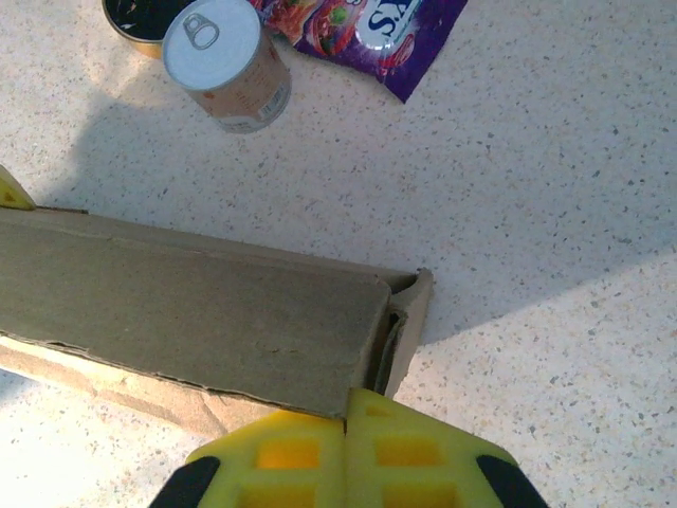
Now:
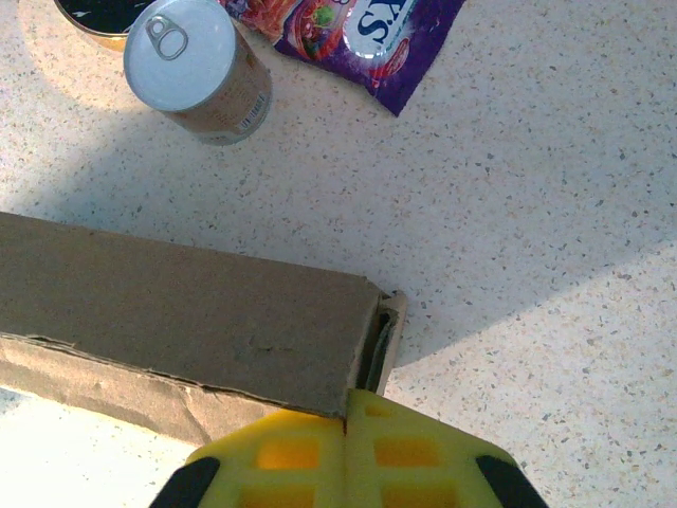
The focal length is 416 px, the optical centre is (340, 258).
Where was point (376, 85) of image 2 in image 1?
[384, 73]
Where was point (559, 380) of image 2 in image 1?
[564, 342]
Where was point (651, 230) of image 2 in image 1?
[647, 197]
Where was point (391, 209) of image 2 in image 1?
[398, 184]
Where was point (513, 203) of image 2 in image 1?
[513, 176]
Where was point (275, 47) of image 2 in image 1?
[295, 47]
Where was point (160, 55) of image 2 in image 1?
[194, 45]
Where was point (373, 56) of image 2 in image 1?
[382, 48]
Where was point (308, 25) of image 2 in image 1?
[324, 25]
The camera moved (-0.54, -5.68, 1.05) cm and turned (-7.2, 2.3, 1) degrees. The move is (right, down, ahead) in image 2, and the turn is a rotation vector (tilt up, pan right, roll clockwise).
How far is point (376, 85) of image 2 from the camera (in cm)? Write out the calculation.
In image 1: (384, 73)
Lens distortion: small
Corrected for the turn = (384, 73) rotated by (7.2, -2.3, -1) degrees = (366, 6)
Shift in y = 6 - 85 = -79 px
Pixels from centre = 6 - 258 = -252 px
Depth = (focal length * move down - pixels from centre * move ahead) / shift = (416 * (-5.68) - (-252) * 1.05) / (-79) = (-2362.88 - (-264.6)) / (-79) = -2098.28 / (-79) = 26.6 cm
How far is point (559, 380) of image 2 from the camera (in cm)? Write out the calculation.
In image 1: (564, 342)
Lens distortion: small
Corrected for the turn = (564, 342) rotated by (7.2, -2.3, -1) degrees = (540, 284)
Shift in y = 284 - 380 = -96 px
Pixels from centre = 284 - 258 = 26 px
Depth = (focal length * move down - pixels from centre * move ahead) / shift = (416 * (-5.68) - 26 * 1.05) / (-96) = (-2362.88 - 27.3) / (-96) = -2390.18 / (-96) = 24.9 cm
